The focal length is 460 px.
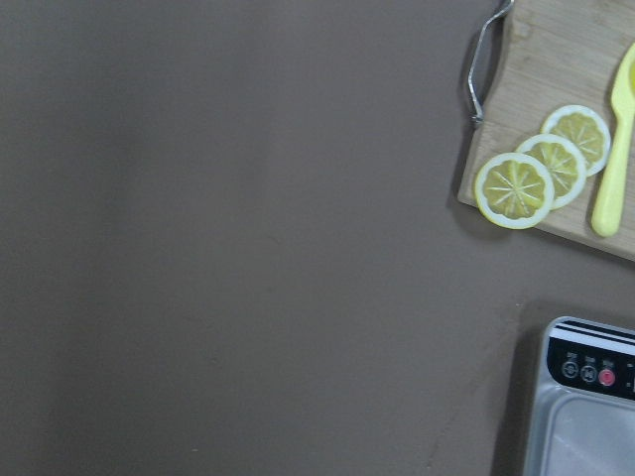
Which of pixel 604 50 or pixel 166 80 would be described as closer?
pixel 166 80

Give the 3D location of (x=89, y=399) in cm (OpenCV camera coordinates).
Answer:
(-16.2, 11.2, 32.6)

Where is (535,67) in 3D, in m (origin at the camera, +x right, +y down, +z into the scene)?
(0.175, -0.140, 0.372)

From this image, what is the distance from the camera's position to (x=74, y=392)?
326mm

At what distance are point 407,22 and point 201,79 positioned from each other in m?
0.174

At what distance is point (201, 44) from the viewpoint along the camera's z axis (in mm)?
361

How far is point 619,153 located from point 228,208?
1.016 feet

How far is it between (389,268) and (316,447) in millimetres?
144

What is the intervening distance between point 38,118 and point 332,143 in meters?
0.221

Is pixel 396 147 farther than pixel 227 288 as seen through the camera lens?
Yes

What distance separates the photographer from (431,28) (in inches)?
15.02

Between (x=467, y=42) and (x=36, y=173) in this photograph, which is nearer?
(x=36, y=173)

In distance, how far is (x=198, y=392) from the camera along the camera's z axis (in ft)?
1.096

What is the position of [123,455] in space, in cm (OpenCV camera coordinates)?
(-13.7, 15.2, 32.5)

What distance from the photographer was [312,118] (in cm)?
36.3

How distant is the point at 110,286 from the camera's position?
0.335 meters

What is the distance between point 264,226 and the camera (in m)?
0.351

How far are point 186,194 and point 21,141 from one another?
0.413 ft

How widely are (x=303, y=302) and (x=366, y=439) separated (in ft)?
0.366

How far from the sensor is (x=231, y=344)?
0.340m

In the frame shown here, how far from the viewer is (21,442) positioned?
319mm
